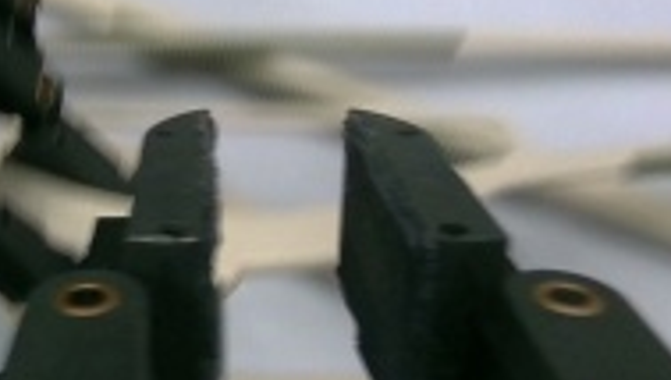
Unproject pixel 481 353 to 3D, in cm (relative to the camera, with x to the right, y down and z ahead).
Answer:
(1.4, 1.6, 8.0)

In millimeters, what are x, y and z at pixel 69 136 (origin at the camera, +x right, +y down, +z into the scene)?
(-63, -12, 174)

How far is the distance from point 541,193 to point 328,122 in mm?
65

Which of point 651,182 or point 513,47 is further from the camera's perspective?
point 513,47

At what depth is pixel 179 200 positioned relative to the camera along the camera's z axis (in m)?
0.082

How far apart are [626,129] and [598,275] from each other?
5.2 cm

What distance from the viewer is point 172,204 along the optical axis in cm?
8.1

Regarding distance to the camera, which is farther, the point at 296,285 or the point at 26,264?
the point at 296,285

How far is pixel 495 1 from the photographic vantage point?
0.898 feet

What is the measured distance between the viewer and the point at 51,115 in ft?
0.559

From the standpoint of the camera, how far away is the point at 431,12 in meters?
0.270

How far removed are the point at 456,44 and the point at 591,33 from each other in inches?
1.75

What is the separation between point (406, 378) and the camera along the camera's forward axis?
82 millimetres

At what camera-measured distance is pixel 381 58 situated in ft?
0.847

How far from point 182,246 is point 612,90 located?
210 mm

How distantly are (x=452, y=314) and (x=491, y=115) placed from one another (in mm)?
177

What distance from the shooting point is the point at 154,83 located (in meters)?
0.250

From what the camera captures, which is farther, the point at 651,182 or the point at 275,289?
the point at 651,182

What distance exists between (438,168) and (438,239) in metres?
0.017

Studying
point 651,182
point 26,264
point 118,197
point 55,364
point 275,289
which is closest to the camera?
point 55,364

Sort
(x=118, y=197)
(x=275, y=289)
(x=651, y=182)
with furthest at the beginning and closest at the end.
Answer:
(x=651, y=182) → (x=275, y=289) → (x=118, y=197)

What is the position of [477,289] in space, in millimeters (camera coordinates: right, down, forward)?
(13, 9, 78)

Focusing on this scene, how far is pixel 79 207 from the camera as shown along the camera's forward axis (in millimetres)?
178
